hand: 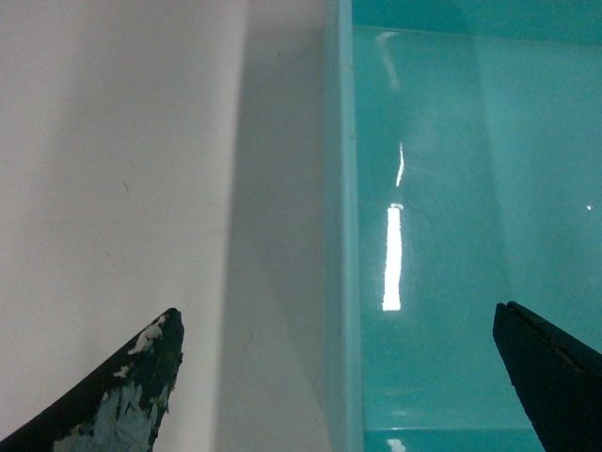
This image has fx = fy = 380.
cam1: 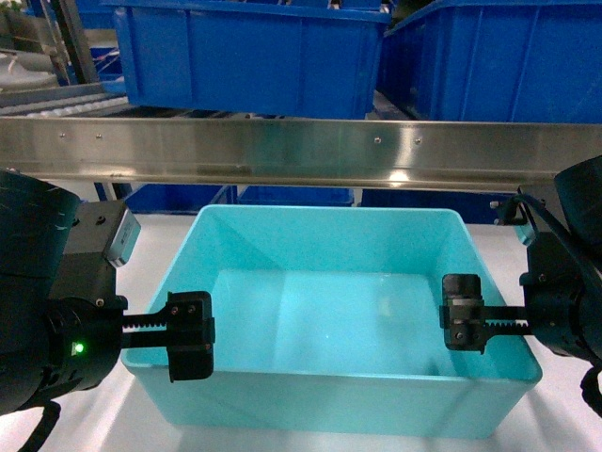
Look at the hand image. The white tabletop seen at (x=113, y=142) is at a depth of 0.186 m.
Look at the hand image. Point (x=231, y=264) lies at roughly 0.183 m from the camera.
